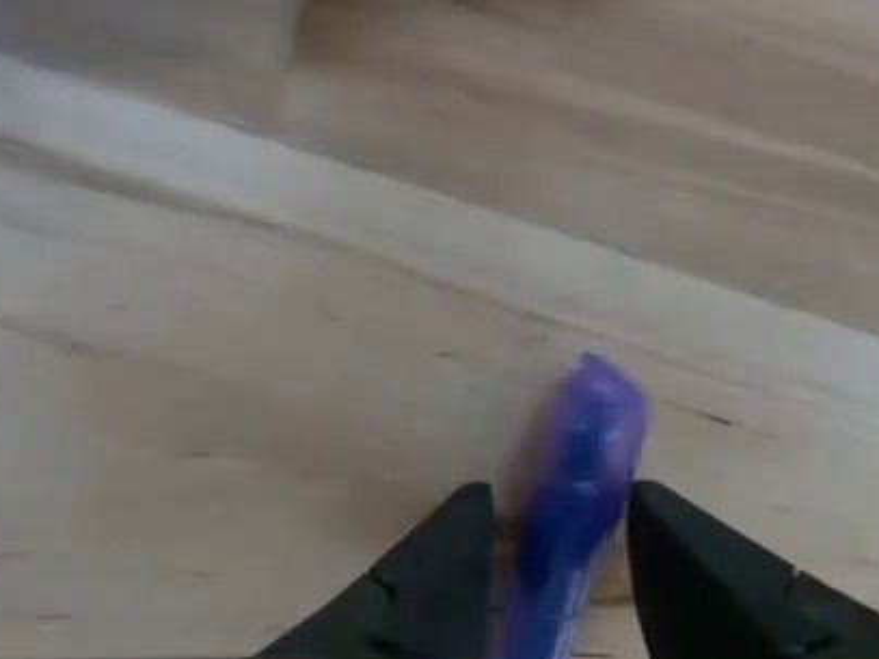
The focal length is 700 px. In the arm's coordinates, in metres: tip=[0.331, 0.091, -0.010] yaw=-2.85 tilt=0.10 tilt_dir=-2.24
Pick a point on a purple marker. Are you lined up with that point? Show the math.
Purple marker: at (586, 424)
Going straight down, the gripper lands at: (567, 509)
Error right in the picture ≈ 0.001 m
Error up in the picture ≈ 0.015 m
Picture right, in the arm's axes = (cos(yaw), sin(yaw)) = (cos(-2.85), sin(-2.85)) = (-0.958, -0.287)
Picture up, in the arm's axes = (-sin(yaw), cos(yaw)) = (0.287, -0.958)
Move = error right × picture right + error up × picture up = 0.001 × (-0.958, -0.287) + 0.015 × (0.287, -0.958) = (0.003, -0.015) m
New position = tip + move = (0.331, 0.091) + (0.003, -0.015) = (0.334, 0.076) m
Distance to move = √(0.003² + (-0.015)²) = 0.015 m
Lined up (within 0.02 m)? 0.015 < 0.02, so yes
